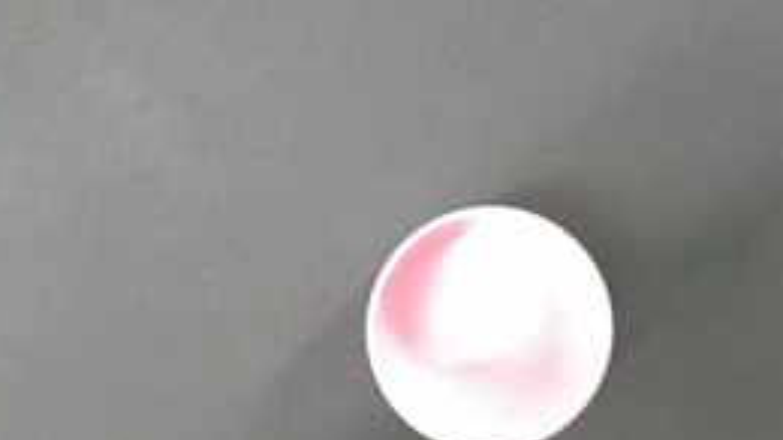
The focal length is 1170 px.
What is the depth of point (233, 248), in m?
0.420
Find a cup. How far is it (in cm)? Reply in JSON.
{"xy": [489, 333], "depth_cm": 41.4}
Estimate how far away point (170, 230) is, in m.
0.416
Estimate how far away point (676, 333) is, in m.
0.452
